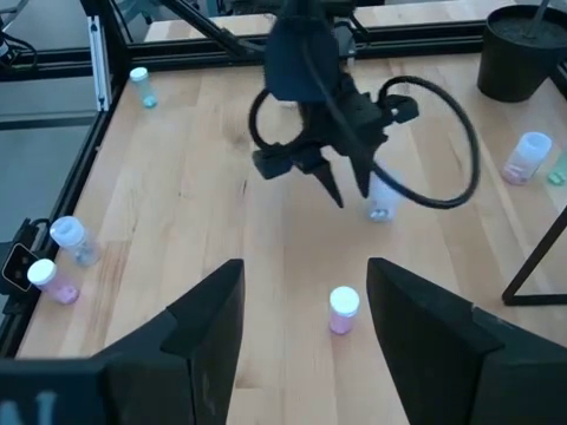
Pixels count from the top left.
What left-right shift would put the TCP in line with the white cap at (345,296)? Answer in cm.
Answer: Should be 5.5 cm to the right.
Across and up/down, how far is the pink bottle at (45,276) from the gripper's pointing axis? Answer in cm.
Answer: Move the gripper 24.3 cm to the left and 14.4 cm down.
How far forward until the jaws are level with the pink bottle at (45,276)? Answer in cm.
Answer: The pink bottle at (45,276) is 24.0 cm ahead.
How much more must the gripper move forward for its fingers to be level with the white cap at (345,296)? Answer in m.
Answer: It's 0.199 m.
